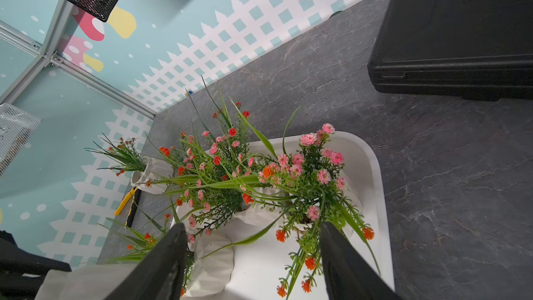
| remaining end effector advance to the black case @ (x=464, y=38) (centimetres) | 17.9 |
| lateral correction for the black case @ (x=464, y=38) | right |
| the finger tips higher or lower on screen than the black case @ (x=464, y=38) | lower |
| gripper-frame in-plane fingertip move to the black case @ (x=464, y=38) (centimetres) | 23.0 right and 6.4 up |
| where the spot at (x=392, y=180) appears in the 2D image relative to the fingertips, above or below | above |
